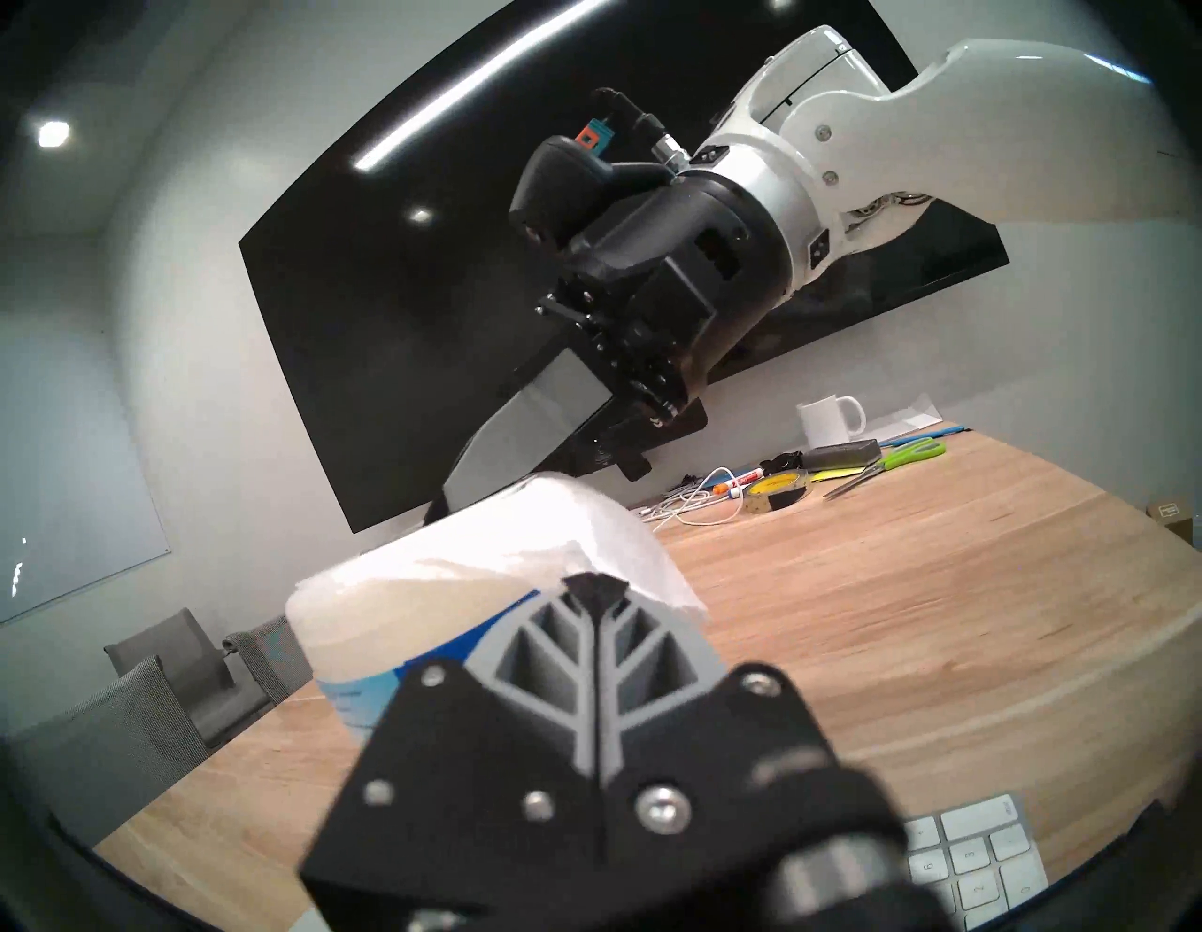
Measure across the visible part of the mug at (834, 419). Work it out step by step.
True span ≈ 12.0 cm
Edge pixels: (804, 429), (864, 411)
Span in the image = √((864 - 804)² + (429 - 411)²) = 63 px
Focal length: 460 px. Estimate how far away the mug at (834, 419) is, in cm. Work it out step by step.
Depth = focal length · true span / span in the image = 460 · 12.0 / 63 = 87.6 cm
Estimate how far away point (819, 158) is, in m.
0.171
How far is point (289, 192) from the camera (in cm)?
107.9
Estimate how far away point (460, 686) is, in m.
0.076
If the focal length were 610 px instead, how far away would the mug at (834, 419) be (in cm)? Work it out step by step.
Depth = focal length · true span / span in the image = 610 · 12.0 / 63 = 116.2 cm
